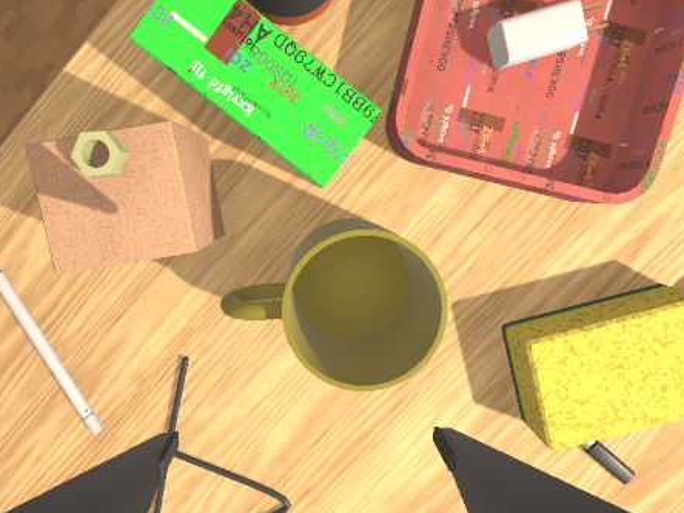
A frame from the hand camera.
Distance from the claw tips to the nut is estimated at 166 millimeters.
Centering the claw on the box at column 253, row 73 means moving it 25 millimeters to the left and 123 millimeters up.
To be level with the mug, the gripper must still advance 193 millimeters.
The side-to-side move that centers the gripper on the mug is 32 millimeters to the right.
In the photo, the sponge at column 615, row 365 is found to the right of the gripper.
